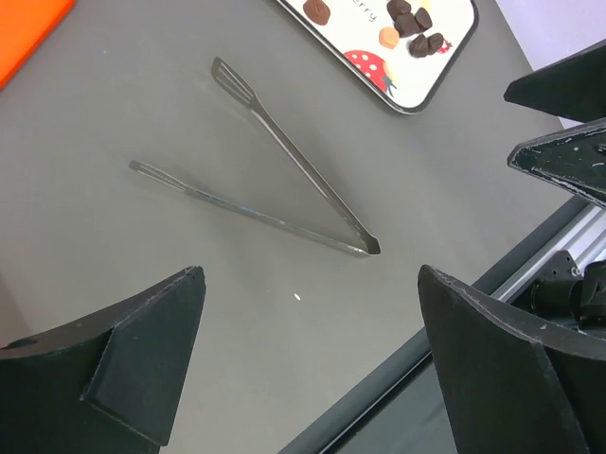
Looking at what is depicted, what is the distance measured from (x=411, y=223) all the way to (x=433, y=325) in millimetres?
348

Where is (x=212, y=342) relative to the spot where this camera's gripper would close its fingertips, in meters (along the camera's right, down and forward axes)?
(-0.093, 0.092, 0.206)

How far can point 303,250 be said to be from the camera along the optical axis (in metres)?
0.406

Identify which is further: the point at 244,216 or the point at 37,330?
the point at 244,216

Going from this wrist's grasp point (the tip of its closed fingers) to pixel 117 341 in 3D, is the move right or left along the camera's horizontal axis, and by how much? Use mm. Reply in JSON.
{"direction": "left", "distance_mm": 45}

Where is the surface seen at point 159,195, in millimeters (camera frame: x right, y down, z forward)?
(-145, -32, 360)

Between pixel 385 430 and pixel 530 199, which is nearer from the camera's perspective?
pixel 385 430

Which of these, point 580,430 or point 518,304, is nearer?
point 580,430

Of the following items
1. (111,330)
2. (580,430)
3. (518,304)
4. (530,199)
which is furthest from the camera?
(530,199)

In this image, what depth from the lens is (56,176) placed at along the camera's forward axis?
32.9 centimetres

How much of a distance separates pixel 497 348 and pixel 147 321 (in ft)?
0.291

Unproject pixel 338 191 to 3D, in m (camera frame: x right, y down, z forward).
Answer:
(0.036, -0.042, 0.434)

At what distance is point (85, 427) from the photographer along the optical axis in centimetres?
7.4

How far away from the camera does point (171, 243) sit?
35.6cm

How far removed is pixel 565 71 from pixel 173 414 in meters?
0.286

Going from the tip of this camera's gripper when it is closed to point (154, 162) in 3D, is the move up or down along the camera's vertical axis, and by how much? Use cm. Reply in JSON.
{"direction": "up", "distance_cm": 8.4}

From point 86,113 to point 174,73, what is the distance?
9.6cm

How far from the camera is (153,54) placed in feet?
1.248

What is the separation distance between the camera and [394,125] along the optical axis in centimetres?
48.2

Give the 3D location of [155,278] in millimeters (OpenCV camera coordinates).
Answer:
(-143, 48, 346)

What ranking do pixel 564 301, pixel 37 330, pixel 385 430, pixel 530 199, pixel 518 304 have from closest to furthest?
pixel 37 330
pixel 385 430
pixel 564 301
pixel 518 304
pixel 530 199

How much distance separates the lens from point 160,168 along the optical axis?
36.4 cm

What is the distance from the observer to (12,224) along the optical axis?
1.022 ft

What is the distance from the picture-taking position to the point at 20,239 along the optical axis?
312mm

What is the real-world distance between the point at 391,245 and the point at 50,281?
0.351m

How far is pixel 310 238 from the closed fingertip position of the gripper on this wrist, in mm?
262

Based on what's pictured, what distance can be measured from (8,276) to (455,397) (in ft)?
1.155
